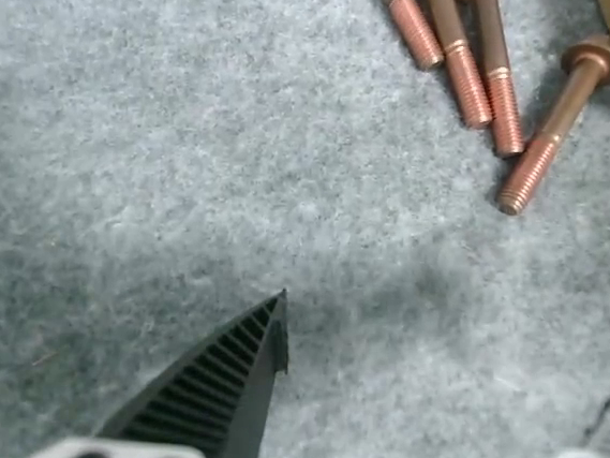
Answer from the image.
camera range to the spot at (487, 433): 143 mm
depth to the spot at (78, 117): 160 mm
depth reading for the spot at (98, 154): 157 mm
the spot at (32, 43) observed depth: 167 mm
the spot at (228, 324) or the spot at (495, 356) nearer camera: The spot at (228, 324)
the spot at (539, 304) depth estimate: 155 mm
